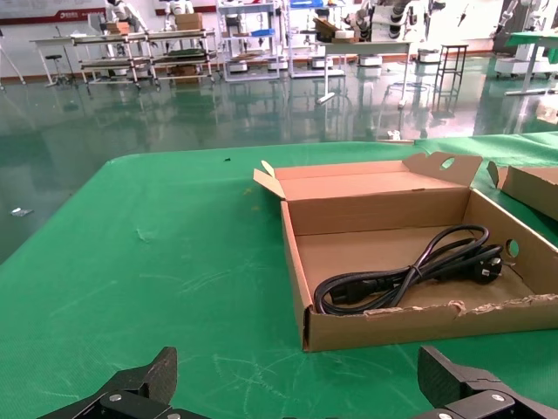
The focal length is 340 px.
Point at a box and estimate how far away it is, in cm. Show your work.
Pixel: (190, 21)
Edge pixels: (176, 23), (201, 20)
Span in the image = sqrt((201 - 176)**2 + (23 - 20)**2) = 25 px
Actual span ~ 32.9 cm
Distance = focal length * actual span / span in the image = 340 * 32.9 / 25 = 447.4 cm
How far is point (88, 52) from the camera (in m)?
4.784
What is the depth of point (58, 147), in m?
2.985
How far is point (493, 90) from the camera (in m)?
3.836
